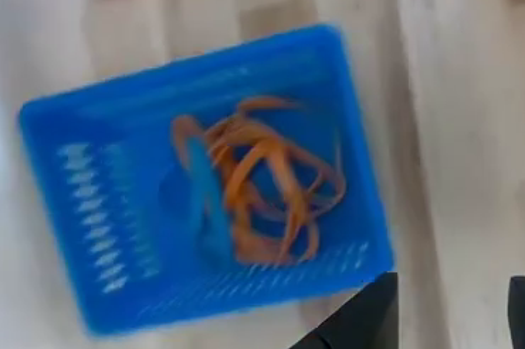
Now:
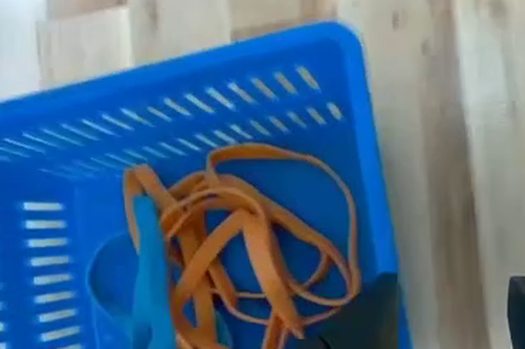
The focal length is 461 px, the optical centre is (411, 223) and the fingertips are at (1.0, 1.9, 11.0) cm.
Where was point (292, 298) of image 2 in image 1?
[300, 201]
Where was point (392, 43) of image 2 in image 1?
[355, 20]
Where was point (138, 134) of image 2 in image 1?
[187, 96]
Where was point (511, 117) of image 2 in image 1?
[439, 71]
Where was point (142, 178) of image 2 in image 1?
[187, 124]
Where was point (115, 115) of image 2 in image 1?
[169, 89]
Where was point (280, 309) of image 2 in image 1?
[294, 209]
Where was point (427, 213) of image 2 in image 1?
[386, 133]
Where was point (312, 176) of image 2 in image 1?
[311, 118]
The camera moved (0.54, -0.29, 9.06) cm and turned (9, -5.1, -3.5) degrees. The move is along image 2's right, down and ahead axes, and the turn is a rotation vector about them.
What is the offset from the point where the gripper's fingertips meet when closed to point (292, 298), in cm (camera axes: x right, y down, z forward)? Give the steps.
Match in image 1: (300, 201)
Lens distortion: small
Without the rotation = (300, 201) rotated by (-9, 5.1, 3.5) degrees = (342, 268)
Parallax in x = 342 - 292 = 50 px
Pixels from centre = 342 - 411 = -69 px
Depth = (focal length * move right - pixels from centre * move ahead) / parallax = (461 * 0.54 - (-69) * 9.06) / 50 = (248.94 - (-625.14)) / 50 = 874.08 / 50 = 17.5 cm
Right of the camera = (x - centre x) * depth / focal length = (292 - 411) * 17.5 / 461 = -4.5 cm
Down from the camera = (y - centre y) * depth / focal length = (298 - 223) * 17.5 / 461 = 2.8 cm
From the fingertips = (right, down, depth) - fingertips = (-4.5, 2.8, 17.5) - (1.0, 1.9, 11.0) = (-5.5, 0.9, 6.5) cm
Between the fingers? no
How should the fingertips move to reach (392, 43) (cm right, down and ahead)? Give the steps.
Match in image 1: (355, 20)
Lens distortion: small
Without the rotation = (355, 20) rotated by (-9, 5.1, 3.5) degrees = (408, 101)
Parallax in y = 101 - 43 = 58 px
Pixels from centre = 101 - 223 = -122 px
Depth = (focal length * move down - pixels from centre * move ahead) / parallax = (461 * (-0.29) - (-122) * 9.06) / 58 = (-133.69 - (-1105.32)) / 58 = 971.63 / 58 = 16.8 cm
Right of the camera = (x - centre x) * depth / focal length = (392 - 411) * 16.8 / 461 = -0.7 cm
Down from the camera = (y - centre y) * depth / focal length = (43 - 223) * 16.8 / 461 = -6.6 cm
From the fingertips = (right, down, depth) - fingertips = (-0.7, -6.6, 16.8) - (1.0, 1.9, 11.0) = (-1.7, -8.5, 5.8) cm
Between the fingers? no
